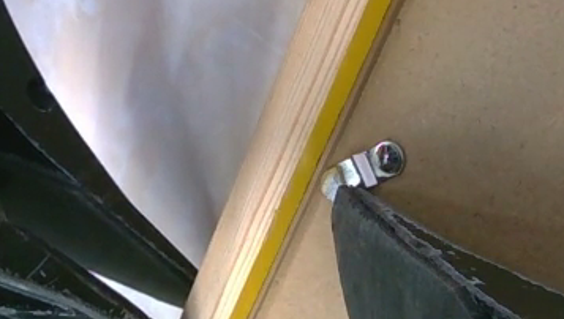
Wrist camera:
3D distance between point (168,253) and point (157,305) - 0.041 m
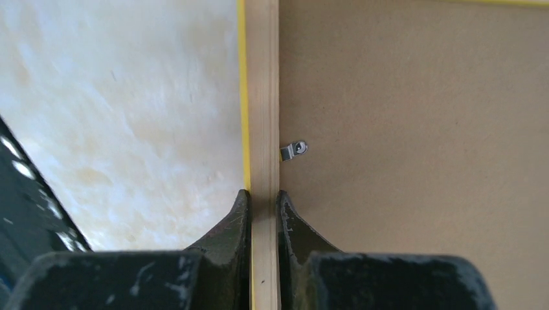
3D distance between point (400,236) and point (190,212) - 0.159 m
